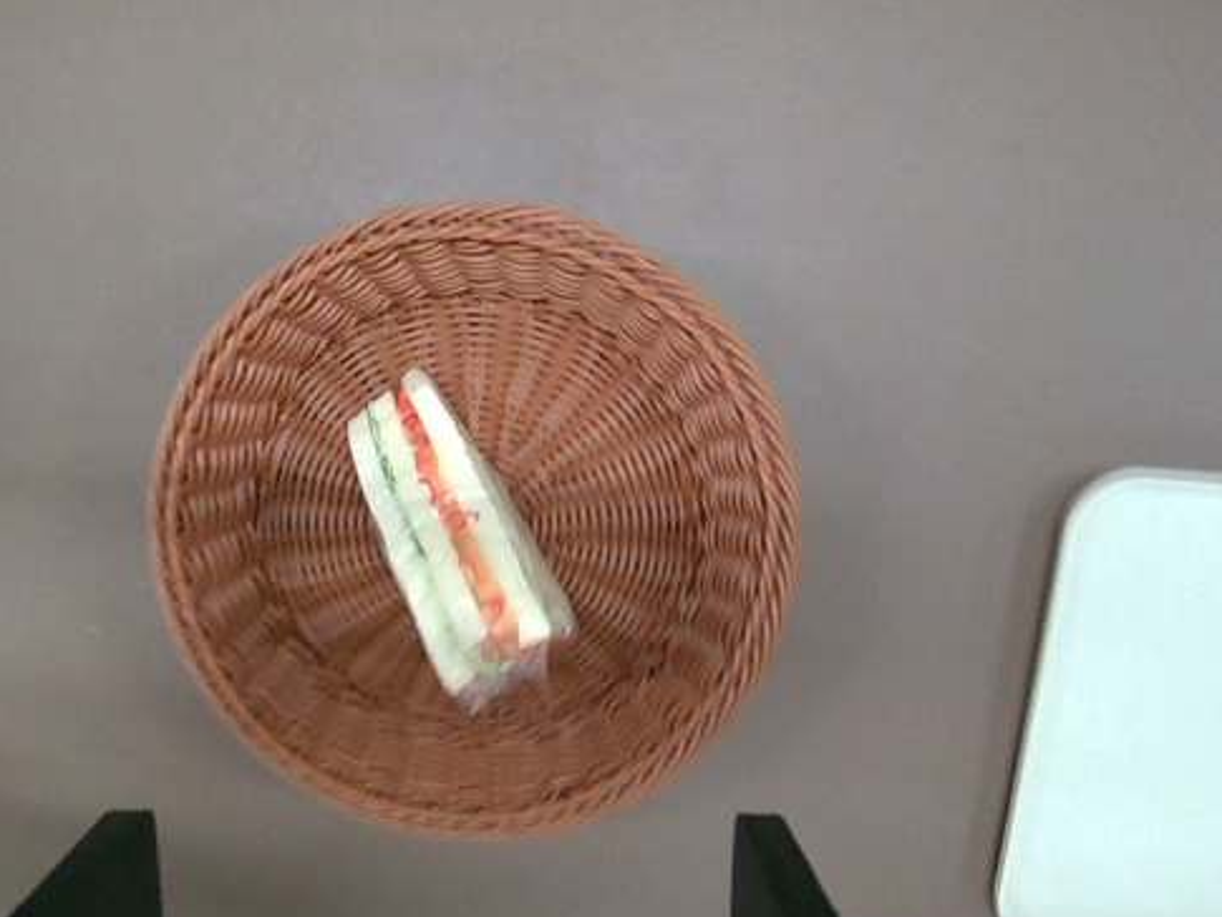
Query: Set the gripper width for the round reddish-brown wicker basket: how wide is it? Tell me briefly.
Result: About 11in across.
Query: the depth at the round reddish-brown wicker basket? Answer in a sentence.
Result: The camera is 18in from the round reddish-brown wicker basket.
